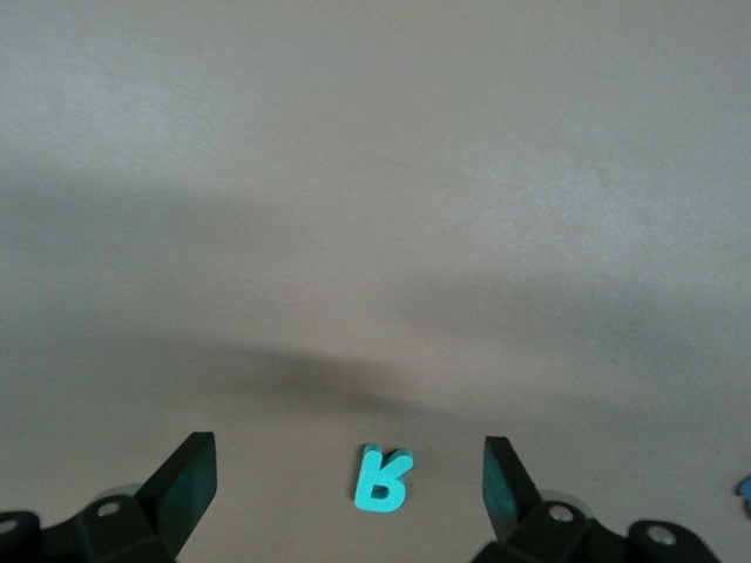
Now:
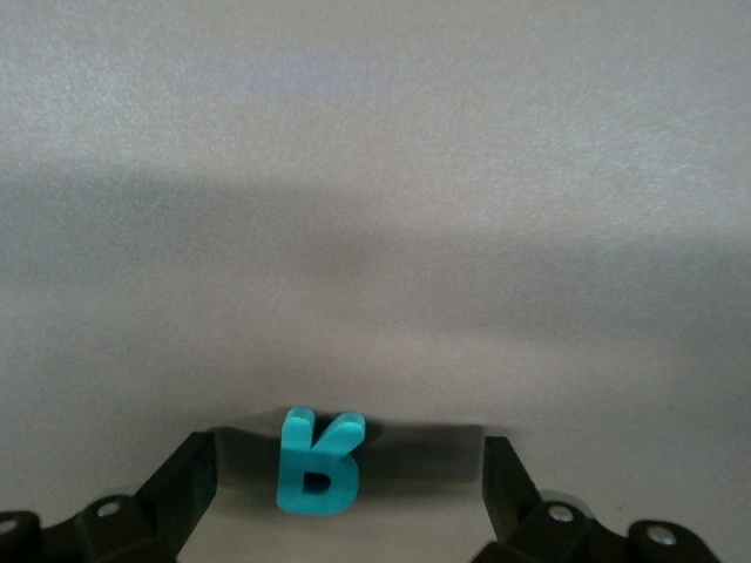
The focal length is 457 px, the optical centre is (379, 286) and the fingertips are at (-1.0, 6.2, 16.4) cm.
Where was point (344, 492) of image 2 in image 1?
[397, 497]
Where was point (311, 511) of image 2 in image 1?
[374, 508]
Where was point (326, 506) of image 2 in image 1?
[385, 505]
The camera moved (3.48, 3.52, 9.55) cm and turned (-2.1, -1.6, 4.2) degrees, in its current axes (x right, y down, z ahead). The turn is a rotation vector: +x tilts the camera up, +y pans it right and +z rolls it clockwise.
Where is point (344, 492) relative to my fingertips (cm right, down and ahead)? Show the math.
Match in image 1: (397, 497)
Lens distortion: small
Corrected for the turn = (397, 497) rotated by (2.1, 1.6, -4.2) degrees = (424, 475)
Parallax in x = 424 - 344 = 80 px
Pixels from centre = 424 - 379 = 45 px
Depth = (focal length * move right - pixels from centre * move ahead) / parallax = (457 * 3.48 - 45 * 9.55) / 80 = (1590.36 - 429.75) / 80 = 1160.61 / 80 = 14.5 cm
Right of the camera = (x - centre x) * depth / focal length = (344 - 379) * 14.5 / 457 = -1.1 cm
Down from the camera = (y - centre y) * depth / focal length = (492 - 286) * 14.5 / 457 = 6.5 cm
From the fingertips = (right, down, depth) - fingertips = (-1.1, 6.5, 14.5) - (-1.0, 6.2, 16.4) = (-0.1, 0.3, -1.9) cm
Between the fingers? yes
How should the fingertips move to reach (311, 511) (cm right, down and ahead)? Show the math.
Match in image 1: (374, 508)
Lens distortion: small
Corrected for the turn = (374, 508) rotated by (2.1, 1.6, -4.2) degrees = (402, 487)
Parallax in x = 402 - 311 = 91 px
Pixels from centre = 402 - 379 = 23 px
Depth = (focal length * move right - pixels from centre * move ahead) / parallax = (457 * 3.48 - 23 * 9.55) / 91 = (1590.36 - 219.65) / 91 = 1370.71 / 91 = 15.1 cm
Right of the camera = (x - centre x) * depth / focal length = (311 - 379) * 15.1 / 457 = -2.2 cm
Down from the camera = (y - centre y) * depth / focal length = (511 - 286) * 15.1 / 457 = 7.4 cm
From the fingertips = (right, down, depth) - fingertips = (-2.2, 7.4, 15.1) - (-1.0, 6.2, 16.4) = (-1.2, 1.2, -1.3) cm
Between the fingers? maybe
